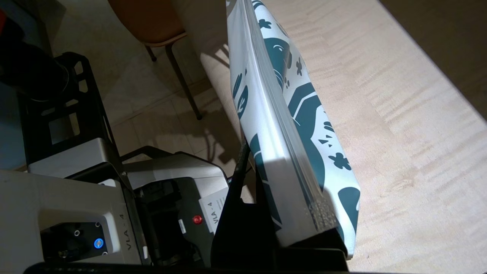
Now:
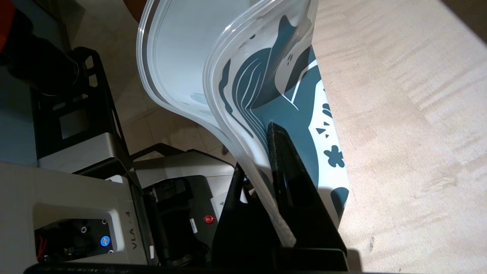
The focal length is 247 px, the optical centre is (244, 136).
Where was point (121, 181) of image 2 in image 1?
[114, 185]
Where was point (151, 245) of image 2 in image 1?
[144, 245]
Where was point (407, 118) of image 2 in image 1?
[375, 129]
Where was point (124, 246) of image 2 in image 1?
[119, 247]
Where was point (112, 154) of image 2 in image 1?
[104, 159]
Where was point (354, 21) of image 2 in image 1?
[331, 43]
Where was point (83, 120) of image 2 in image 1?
[74, 125]
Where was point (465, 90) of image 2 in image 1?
[421, 106]
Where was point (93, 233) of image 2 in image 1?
[86, 236]
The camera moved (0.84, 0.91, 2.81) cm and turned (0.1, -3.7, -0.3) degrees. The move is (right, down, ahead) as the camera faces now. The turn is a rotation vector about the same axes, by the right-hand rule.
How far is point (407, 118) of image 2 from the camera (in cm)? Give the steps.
In image 1: (375, 129)
Lens distortion: small
Corrected for the turn = (375, 129) rotated by (-0.1, 3.7, 0.3) degrees = (396, 130)
Shift in y = 130 - 118 = 12 px
Pixels from centre = 130 - 136 = -6 px
Depth = (focal length × move down - pixels from centre × move ahead) / shift = (247 × 0.91 - (-6) × 2.81) / 12 = (224.77 - (-16.86)) / 12 = 241.63 / 12 = 20.1 cm
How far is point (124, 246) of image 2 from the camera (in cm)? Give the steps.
In image 1: (119, 247)
Lens distortion: small
Corrected for the turn = (119, 247) rotated by (-0.1, 3.7, 0.3) degrees = (138, 244)
Shift in x = 138 - 124 = 14 px
Pixels from centre = 138 - 244 = -106 px
Depth = (focal length × move right - pixels from centre × move ahead) / shift = (247 × 0.84 - (-106) × 2.81) / 14 = (207.48 - (-297.86)) / 14 = 505.34 / 14 = 36.1 cm
